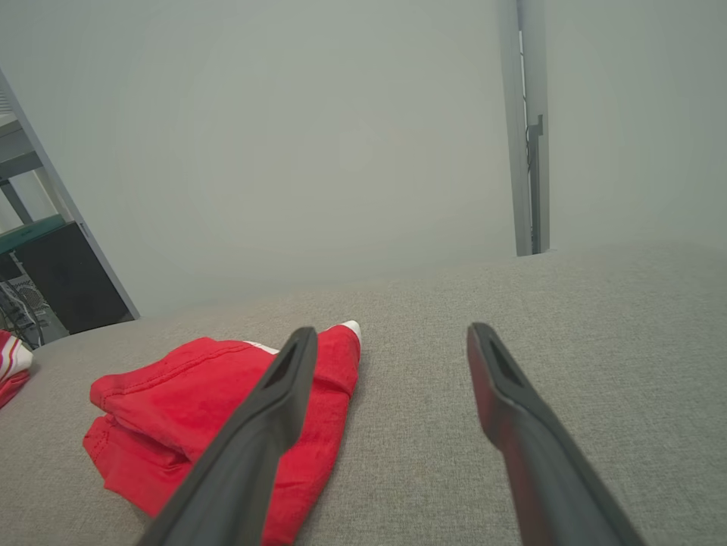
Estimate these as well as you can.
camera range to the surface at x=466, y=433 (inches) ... 9.1
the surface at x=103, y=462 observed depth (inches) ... 9.0
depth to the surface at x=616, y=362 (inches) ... 10.0
